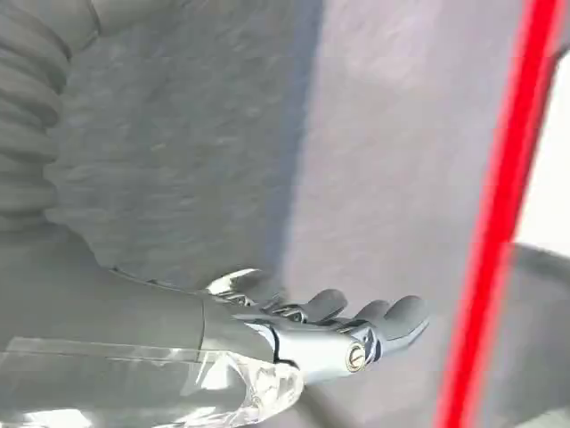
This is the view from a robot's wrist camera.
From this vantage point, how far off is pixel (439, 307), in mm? 1552 mm, roughly.
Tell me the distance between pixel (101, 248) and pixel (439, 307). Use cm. Around 126.9 cm.
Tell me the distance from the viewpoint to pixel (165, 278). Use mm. Around 1035 mm.
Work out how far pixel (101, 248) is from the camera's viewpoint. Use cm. Close to 96.0 cm.
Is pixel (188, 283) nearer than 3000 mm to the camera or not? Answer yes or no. yes
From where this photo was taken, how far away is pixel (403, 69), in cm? 135.7 cm, roughly.
